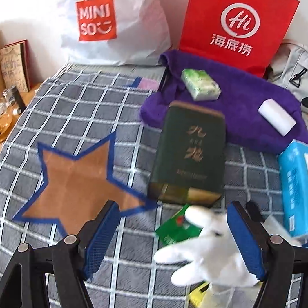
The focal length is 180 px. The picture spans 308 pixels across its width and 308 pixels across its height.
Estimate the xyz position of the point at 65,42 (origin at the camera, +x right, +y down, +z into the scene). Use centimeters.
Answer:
(-20.9, -25.0, 31.1)

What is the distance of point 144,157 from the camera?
24.7 centimetres

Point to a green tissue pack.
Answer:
(200, 84)

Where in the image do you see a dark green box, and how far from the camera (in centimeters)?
(191,153), 18.7 centimeters

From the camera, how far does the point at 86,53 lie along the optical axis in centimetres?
32.4

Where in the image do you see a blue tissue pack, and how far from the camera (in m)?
[306,185], 0.184 m

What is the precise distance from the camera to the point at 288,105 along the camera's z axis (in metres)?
0.340

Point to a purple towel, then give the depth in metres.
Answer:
(237, 95), 0.345 metres

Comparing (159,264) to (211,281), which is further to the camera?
(159,264)

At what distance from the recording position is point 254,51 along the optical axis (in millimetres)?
310

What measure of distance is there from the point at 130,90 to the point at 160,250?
0.896ft

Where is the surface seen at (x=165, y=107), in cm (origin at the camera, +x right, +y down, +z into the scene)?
(1.6, -6.8, 25.3)

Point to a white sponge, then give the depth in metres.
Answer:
(277, 114), 0.293 metres

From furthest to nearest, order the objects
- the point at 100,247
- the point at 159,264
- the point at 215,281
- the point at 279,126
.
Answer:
the point at 279,126 → the point at 159,264 → the point at 215,281 → the point at 100,247

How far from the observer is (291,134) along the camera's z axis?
300 millimetres

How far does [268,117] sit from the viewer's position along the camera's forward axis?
307mm

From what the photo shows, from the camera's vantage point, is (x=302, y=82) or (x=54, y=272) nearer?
(x=54, y=272)

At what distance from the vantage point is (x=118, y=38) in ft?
0.911

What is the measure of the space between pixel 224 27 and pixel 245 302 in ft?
1.544

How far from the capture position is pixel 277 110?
0.297 m

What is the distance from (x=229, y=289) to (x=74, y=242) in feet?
0.555

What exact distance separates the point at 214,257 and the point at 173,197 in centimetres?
8.3

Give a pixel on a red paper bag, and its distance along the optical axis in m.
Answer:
(234,17), 0.259 m
